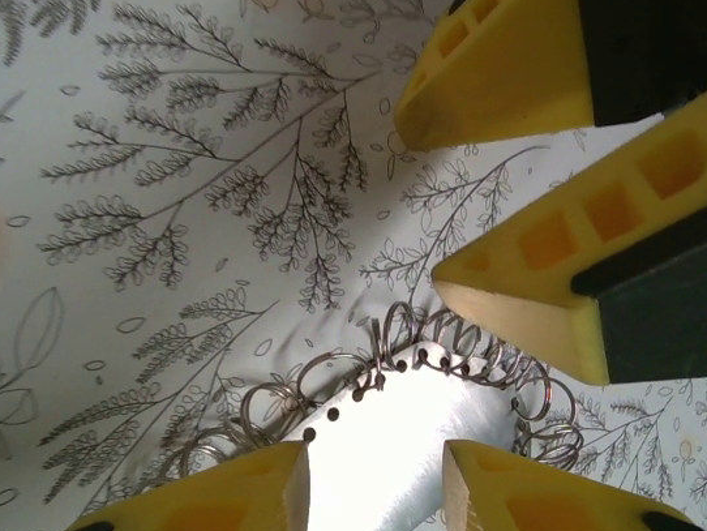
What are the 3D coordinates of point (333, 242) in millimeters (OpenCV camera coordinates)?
(-6, -8, 166)

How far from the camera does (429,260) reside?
0.600 feet

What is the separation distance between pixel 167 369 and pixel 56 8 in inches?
4.00

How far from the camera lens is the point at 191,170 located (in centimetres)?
14.9

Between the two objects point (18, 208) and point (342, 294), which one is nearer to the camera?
point (18, 208)

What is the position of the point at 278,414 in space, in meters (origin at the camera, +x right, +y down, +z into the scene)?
(-0.022, 0.044, 0.150)

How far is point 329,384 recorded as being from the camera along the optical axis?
15.9cm

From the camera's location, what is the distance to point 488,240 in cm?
10.2

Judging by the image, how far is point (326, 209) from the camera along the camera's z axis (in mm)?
167

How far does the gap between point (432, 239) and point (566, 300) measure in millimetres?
102

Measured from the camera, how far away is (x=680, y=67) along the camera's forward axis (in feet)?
0.452

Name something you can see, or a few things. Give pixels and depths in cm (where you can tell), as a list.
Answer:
- keyring (395, 446)
- flower-printed bench (141, 159): 14.3 cm

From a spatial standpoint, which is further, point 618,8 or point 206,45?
point 206,45

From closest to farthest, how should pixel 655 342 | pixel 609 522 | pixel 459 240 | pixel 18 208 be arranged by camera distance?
pixel 609 522 → pixel 655 342 → pixel 18 208 → pixel 459 240

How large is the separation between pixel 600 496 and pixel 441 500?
11.6cm

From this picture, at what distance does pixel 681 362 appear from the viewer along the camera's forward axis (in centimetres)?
9.6

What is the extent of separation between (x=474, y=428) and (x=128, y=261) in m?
0.128

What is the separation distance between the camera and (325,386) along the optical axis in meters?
0.158
